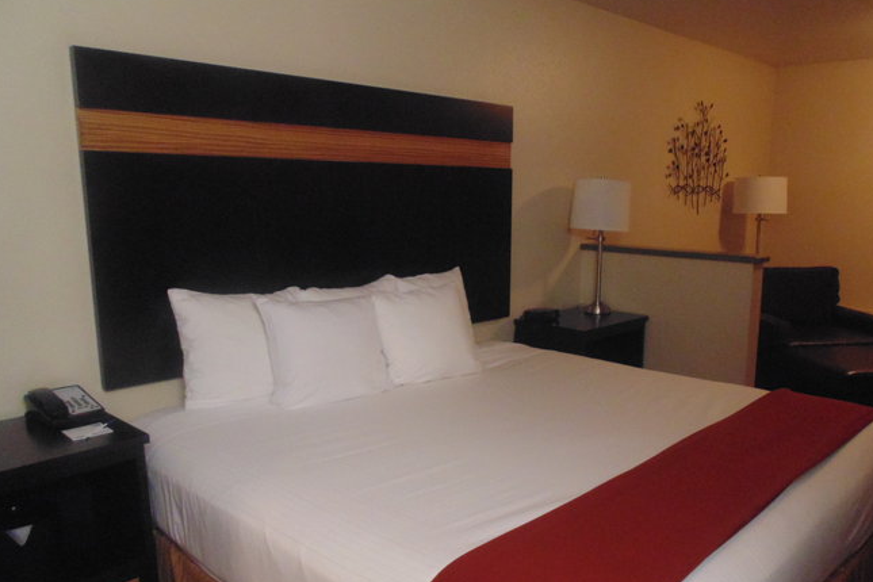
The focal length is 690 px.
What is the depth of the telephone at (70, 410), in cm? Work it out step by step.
Opposite edges: (26, 414), (103, 406)
Physical span across the line of sight ≈ 23.9 cm
Span in the image = sqrt((103 - 26)^2 + (414 - 406)^2) = 77 px
Depth = focal length * physical span / span in the image = 690 * 23.9 / 77 = 214.2 cm
